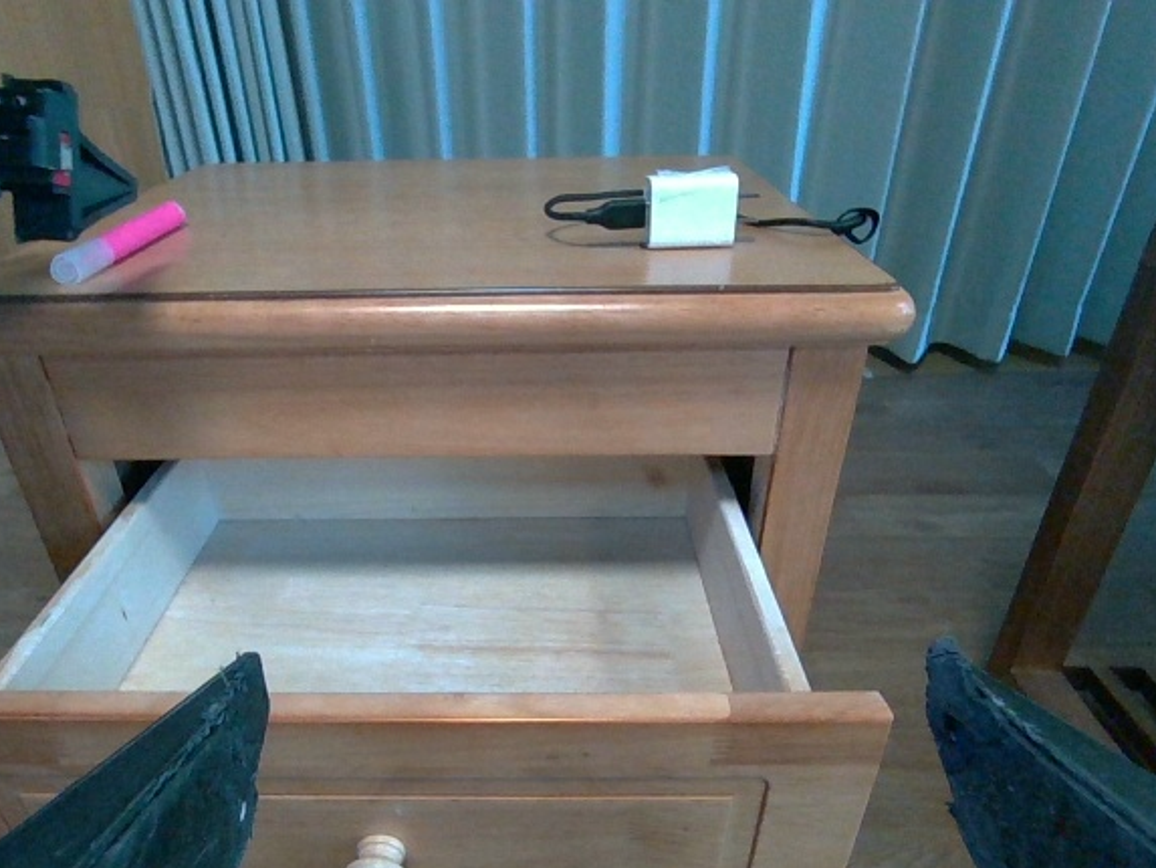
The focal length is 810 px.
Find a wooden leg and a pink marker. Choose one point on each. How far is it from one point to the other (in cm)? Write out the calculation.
Wooden leg: pixel (795, 483), depth ≈ 42.6 cm
Pink marker: pixel (83, 261), depth ≈ 39.9 cm
Gap across the image ≈ 38.2 cm
Depth gap = 42.6 - 39.9 = 2.7 cm
Total distance = √(gap across the image² + depth gap²) = √(38.2² + 2.7²) = 38.3 cm
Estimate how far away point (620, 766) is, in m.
0.29
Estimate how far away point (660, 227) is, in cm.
42.8
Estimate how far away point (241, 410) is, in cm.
41.2
